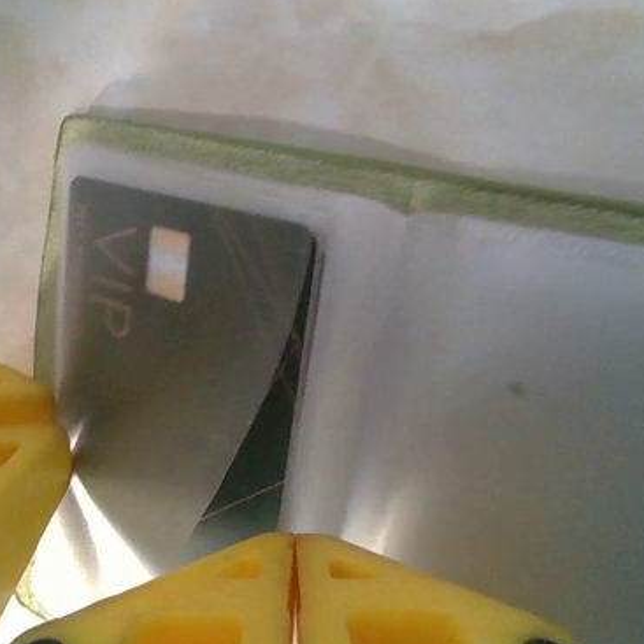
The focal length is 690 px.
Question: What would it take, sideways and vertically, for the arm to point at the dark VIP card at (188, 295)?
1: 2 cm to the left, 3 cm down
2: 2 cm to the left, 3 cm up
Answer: 2

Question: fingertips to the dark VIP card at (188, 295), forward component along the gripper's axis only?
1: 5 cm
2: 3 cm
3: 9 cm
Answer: 2

